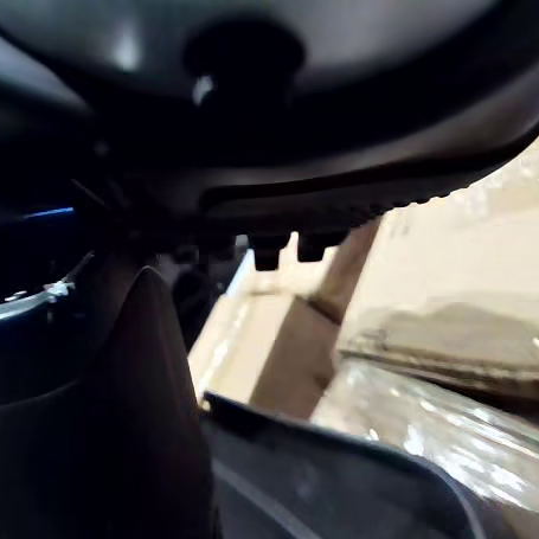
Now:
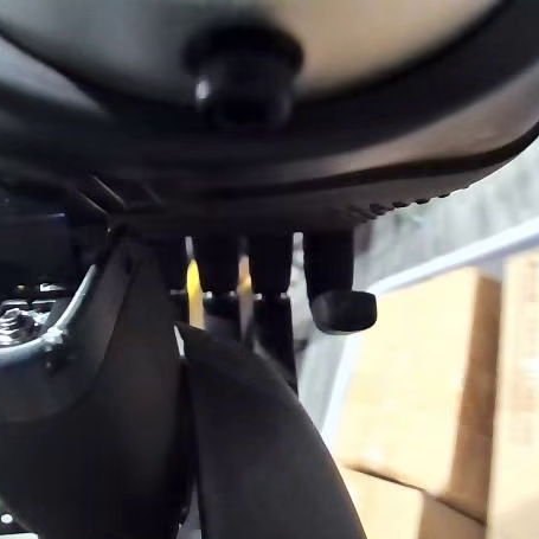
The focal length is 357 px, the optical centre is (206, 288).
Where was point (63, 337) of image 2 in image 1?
moved
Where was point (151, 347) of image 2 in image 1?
moved
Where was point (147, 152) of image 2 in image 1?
moved
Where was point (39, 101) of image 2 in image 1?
on the gripper
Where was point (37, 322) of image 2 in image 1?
moved
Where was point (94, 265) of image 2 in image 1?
moved
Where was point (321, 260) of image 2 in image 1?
moved
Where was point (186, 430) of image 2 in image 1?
moved
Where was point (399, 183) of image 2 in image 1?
on the gripper
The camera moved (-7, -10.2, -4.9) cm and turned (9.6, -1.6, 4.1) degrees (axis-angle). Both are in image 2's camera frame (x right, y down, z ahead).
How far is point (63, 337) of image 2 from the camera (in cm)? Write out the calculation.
Same point in image 1: it moved, so can't triangulate
Depth by eye ≈ 5.1 cm
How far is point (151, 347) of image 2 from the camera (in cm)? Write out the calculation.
Same point in image 1: it moved, so can't triangulate
Depth by eye ≈ 6.8 cm
